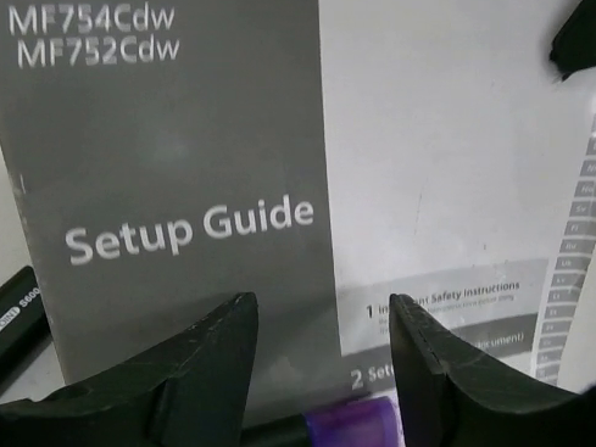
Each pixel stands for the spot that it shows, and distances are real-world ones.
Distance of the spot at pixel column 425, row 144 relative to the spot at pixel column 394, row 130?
11 mm
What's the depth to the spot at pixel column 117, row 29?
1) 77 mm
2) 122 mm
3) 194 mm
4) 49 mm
2) 122 mm
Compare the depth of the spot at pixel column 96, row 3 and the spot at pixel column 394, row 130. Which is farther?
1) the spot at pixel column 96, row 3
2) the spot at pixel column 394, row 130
2) the spot at pixel column 394, row 130
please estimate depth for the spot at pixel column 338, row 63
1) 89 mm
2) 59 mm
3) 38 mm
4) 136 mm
4) 136 mm
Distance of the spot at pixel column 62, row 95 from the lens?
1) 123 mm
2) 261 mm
1) 123 mm
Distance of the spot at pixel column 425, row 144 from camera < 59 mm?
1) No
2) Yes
1) No
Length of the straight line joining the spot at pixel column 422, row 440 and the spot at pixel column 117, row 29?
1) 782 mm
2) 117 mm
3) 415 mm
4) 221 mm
2) 117 mm
